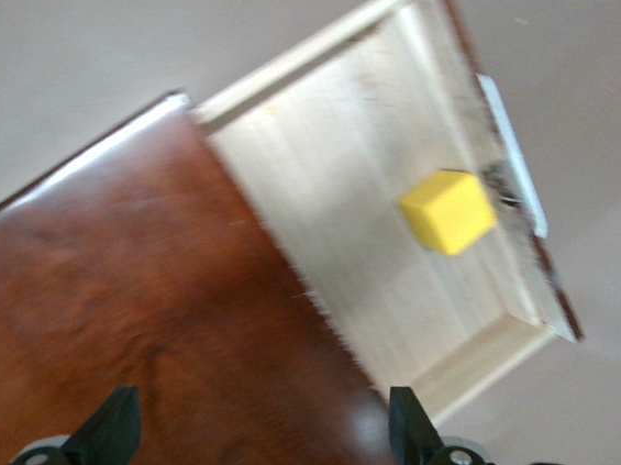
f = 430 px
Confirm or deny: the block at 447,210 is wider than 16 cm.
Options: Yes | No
No
